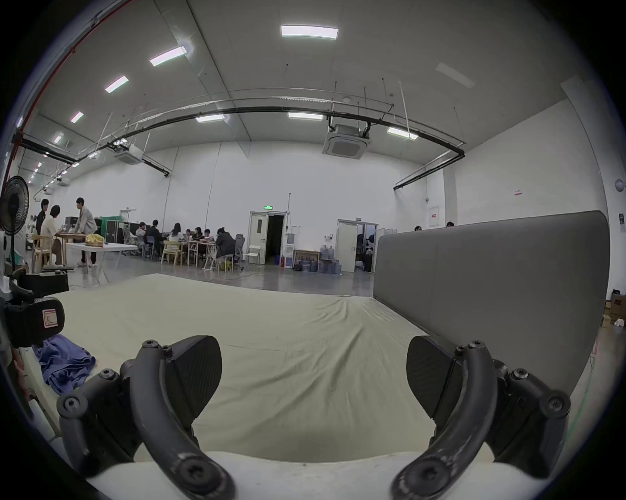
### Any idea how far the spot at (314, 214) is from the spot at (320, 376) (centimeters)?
709.5 cm

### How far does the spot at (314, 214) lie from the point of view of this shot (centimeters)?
732.8 cm

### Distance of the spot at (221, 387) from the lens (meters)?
0.348 m

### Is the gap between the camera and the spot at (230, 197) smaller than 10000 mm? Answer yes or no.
Yes

